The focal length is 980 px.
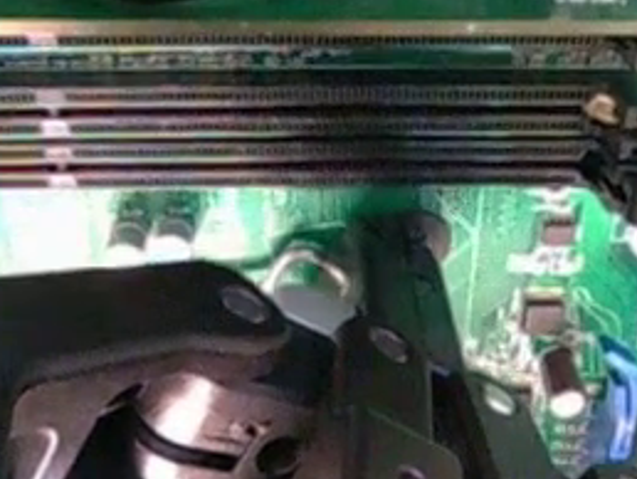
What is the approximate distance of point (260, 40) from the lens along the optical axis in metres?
0.135

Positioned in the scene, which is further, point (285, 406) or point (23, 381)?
point (285, 406)

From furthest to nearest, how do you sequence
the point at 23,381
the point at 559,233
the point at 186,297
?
the point at 559,233 → the point at 186,297 → the point at 23,381

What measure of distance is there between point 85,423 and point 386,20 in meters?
0.052

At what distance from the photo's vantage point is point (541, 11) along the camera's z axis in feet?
0.353

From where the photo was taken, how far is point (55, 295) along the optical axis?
10.0cm

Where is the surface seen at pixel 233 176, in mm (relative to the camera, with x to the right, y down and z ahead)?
(-12, -9, 144)

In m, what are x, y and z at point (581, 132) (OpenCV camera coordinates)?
(0.038, -0.015, 0.142)

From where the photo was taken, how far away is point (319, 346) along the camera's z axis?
122mm

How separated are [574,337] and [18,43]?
3.94 inches

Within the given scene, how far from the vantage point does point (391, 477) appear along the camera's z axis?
91mm

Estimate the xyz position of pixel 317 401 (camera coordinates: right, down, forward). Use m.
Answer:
(0.000, 0.019, 0.113)

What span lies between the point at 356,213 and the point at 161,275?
0.048 meters

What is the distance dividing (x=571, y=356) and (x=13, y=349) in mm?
106

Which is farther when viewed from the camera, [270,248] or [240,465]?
[270,248]

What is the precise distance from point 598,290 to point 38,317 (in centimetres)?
10.0

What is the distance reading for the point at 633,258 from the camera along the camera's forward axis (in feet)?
0.526

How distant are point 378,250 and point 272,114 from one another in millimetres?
26

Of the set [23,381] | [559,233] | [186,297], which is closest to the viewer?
[23,381]

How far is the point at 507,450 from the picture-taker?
11.3 cm

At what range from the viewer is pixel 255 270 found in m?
0.158

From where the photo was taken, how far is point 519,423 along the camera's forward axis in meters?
0.121
